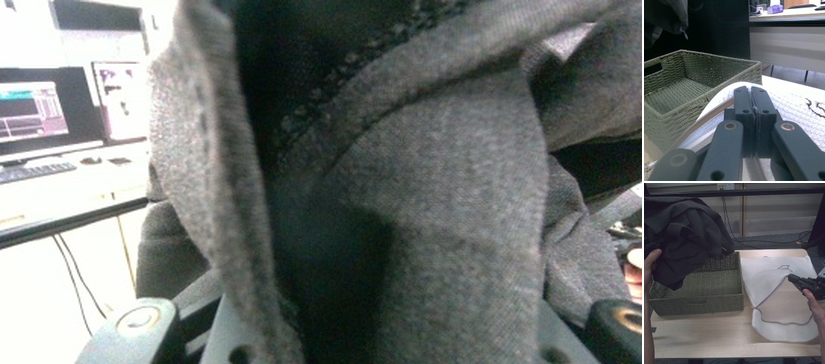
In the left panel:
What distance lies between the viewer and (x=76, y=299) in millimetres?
1268

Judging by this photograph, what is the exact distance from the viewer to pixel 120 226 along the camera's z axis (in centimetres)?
132.7

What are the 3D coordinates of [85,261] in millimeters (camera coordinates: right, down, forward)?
(-913, 307, 1263)

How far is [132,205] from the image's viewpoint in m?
0.98

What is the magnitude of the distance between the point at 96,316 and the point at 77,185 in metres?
0.59

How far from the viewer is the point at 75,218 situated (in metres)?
0.86

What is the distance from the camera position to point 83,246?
124.7 centimetres

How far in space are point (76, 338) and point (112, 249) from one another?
1.229ft

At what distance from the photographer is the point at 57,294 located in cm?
121.5

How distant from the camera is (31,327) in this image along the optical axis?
1.17 meters

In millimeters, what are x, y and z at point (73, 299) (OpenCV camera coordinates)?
(-957, 452, 1258)

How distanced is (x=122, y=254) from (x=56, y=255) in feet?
0.76

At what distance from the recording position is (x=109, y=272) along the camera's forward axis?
1.34 meters

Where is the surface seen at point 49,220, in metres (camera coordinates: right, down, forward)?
(-0.688, 0.097, 0.823)

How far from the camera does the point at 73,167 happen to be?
129.5 centimetres
